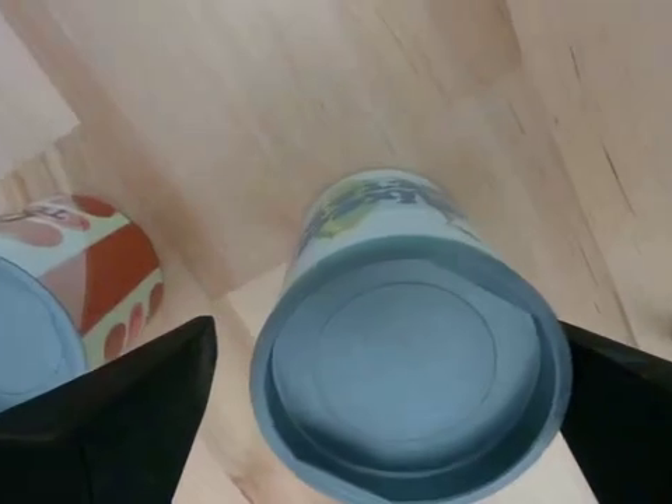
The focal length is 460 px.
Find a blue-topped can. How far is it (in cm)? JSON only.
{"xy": [408, 368], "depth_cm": 9.6}
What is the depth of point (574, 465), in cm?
20.0
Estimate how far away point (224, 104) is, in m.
0.153
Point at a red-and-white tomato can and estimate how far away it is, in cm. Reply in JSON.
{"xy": [10, 314], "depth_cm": 12.3}
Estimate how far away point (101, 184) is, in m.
0.164
